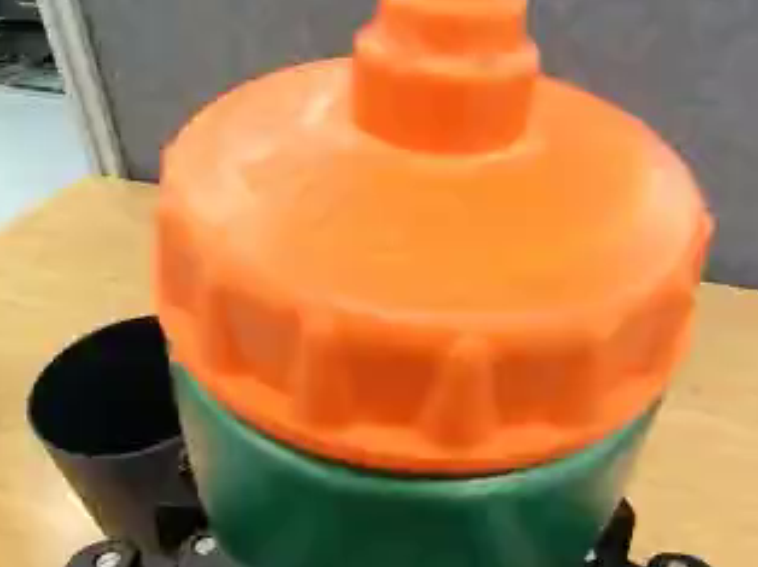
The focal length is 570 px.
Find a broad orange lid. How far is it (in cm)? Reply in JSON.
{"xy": [455, 218], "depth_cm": 5.7}
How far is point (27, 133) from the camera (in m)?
2.618
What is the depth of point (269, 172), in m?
0.060
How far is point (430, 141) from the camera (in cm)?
6.0
